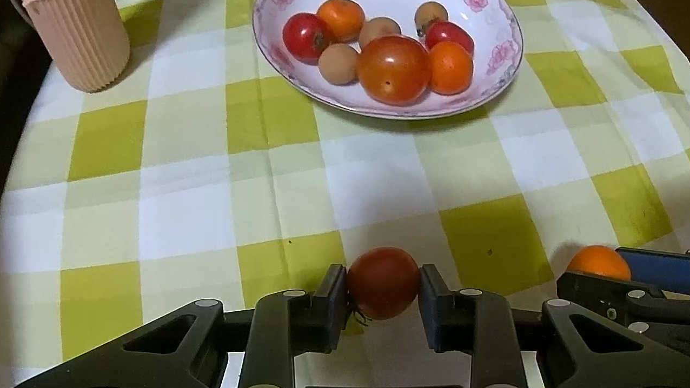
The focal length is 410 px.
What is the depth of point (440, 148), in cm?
24.7
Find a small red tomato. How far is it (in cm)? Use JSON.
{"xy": [306, 34], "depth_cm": 23.2}
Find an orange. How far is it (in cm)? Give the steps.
Pixel: (450, 61)
Opposite edges: (451, 41), (451, 94)
Apparent size = 94 − 41 = 53 px
Actual size ≈ 3.3 cm
Distance from the camera = focal length × actual size / apparent size = 410 × 3.3 / 53 = 25.5 cm
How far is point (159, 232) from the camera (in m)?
0.196
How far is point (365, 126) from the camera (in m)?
0.248
